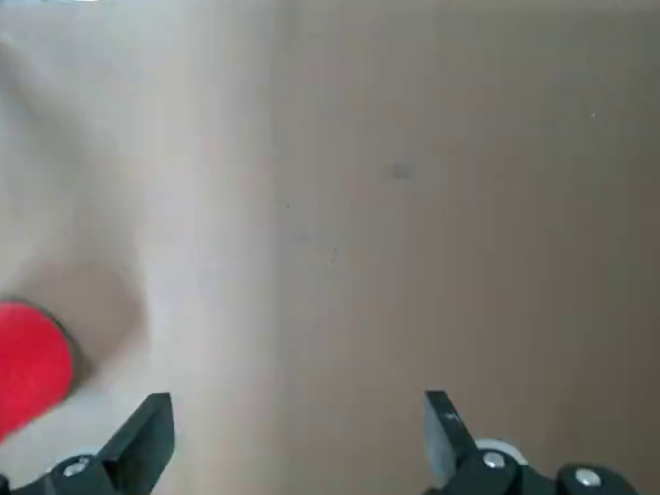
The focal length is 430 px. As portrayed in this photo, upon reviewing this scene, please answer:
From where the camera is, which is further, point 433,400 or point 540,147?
point 540,147

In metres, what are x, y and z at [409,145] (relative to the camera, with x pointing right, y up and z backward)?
(0.109, 0.140, -0.591)

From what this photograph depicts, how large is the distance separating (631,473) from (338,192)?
597mm

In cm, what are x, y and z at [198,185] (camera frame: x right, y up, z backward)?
(-18.7, 8.9, -60.9)

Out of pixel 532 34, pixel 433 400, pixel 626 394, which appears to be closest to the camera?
pixel 433 400

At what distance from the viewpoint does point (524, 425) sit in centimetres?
63.1

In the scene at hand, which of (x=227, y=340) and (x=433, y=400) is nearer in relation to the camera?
(x=433, y=400)

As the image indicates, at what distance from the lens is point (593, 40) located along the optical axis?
0.566 meters

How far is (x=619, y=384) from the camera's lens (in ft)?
2.031

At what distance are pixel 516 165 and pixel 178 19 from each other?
50.7 centimetres

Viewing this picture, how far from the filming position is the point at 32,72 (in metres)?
0.599

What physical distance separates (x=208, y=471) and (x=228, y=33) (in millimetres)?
647

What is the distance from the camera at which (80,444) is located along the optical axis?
2.178 ft

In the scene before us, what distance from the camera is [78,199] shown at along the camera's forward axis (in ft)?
2.029

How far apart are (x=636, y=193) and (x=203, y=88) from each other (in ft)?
2.017

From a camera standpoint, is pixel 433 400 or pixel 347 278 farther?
pixel 347 278

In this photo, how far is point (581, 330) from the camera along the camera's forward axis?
612 mm

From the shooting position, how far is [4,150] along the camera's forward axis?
614mm

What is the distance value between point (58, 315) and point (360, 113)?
53.9 centimetres

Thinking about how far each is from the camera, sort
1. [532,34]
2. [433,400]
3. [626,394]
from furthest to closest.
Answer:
[626,394]
[532,34]
[433,400]

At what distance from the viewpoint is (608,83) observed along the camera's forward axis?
1.876ft

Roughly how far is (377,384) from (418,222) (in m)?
0.246

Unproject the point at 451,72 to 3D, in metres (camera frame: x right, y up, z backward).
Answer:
(0.164, 0.237, -0.577)
